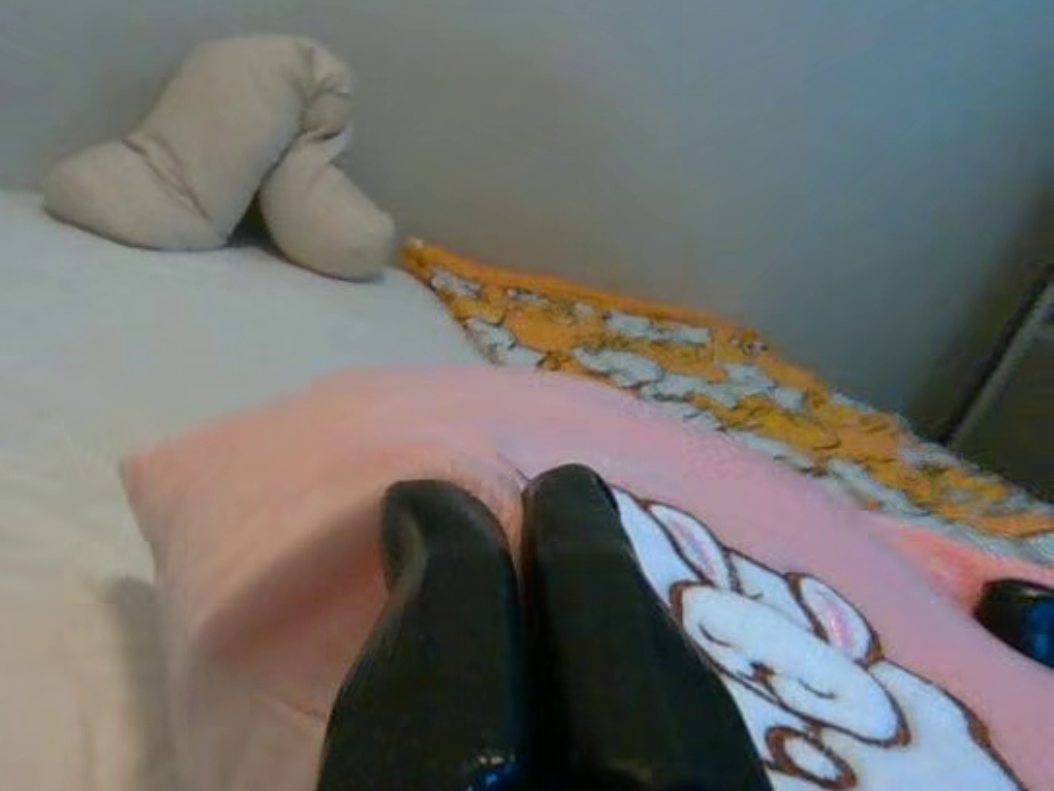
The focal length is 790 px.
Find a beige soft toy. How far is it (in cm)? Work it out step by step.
Pixel: (221, 147)
Edge pixels: (214, 249), (247, 37)
Apparent span = sqrt((247 - 214)^2 + (249 - 37)^2) = 215 px
Physical span ≈ 28.4 cm
Depth = focal length * physical span / apparent span = 790 * 28.4 / 215 = 104.4 cm
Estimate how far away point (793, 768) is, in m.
0.106
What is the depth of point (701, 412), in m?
1.050
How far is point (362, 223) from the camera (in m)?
1.115
